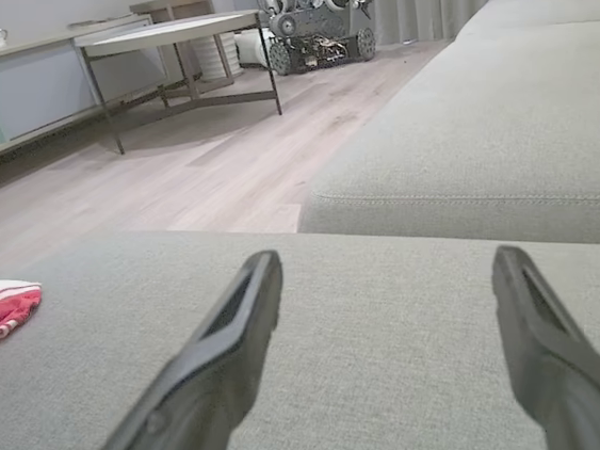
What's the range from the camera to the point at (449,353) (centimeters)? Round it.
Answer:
Around 32cm.
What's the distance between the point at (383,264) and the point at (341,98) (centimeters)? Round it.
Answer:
About 228cm apart.
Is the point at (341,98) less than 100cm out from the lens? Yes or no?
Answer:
No
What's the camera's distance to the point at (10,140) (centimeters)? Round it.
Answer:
It's 235cm away.
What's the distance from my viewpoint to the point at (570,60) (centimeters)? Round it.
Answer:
Approximately 98cm.
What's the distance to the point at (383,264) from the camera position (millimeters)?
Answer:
449mm from the camera.
